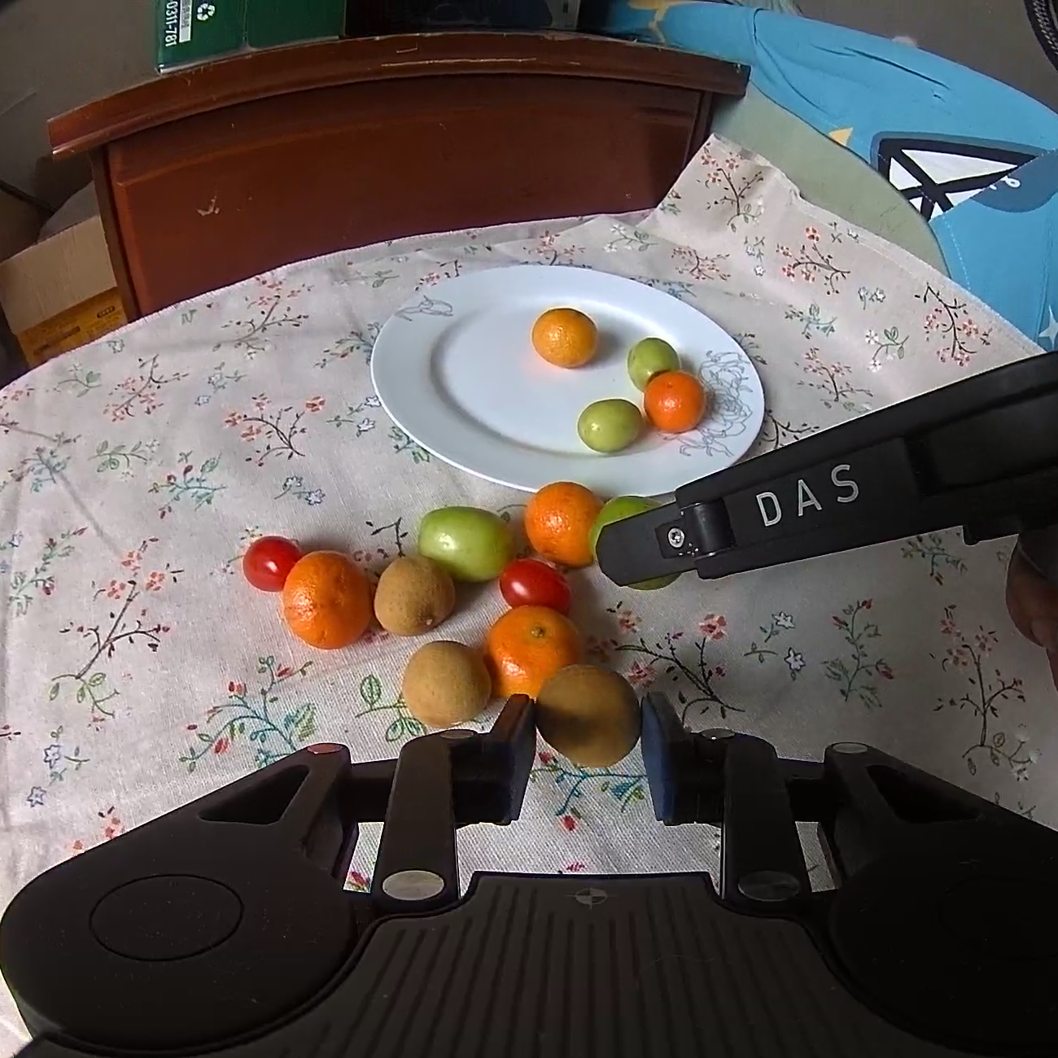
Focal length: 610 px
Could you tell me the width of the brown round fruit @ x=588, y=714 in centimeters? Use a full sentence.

To fit around the brown round fruit @ x=588, y=714, the fingers should spread 2.6 cm.

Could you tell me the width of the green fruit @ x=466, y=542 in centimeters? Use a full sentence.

To fit around the green fruit @ x=466, y=542, the fingers should spread 3.5 cm.

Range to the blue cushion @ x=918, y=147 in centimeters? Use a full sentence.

The distance from the camera to the blue cushion @ x=918, y=147 is 27.4 cm.

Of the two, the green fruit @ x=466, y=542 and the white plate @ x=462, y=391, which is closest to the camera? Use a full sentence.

In the comparison between the green fruit @ x=466, y=542 and the white plate @ x=462, y=391, the closer to the camera is the green fruit.

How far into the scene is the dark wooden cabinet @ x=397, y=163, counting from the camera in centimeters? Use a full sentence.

The dark wooden cabinet @ x=397, y=163 is at a depth of 32.1 cm.

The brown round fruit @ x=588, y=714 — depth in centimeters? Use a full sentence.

The camera is separated from the brown round fruit @ x=588, y=714 by 14.0 cm.

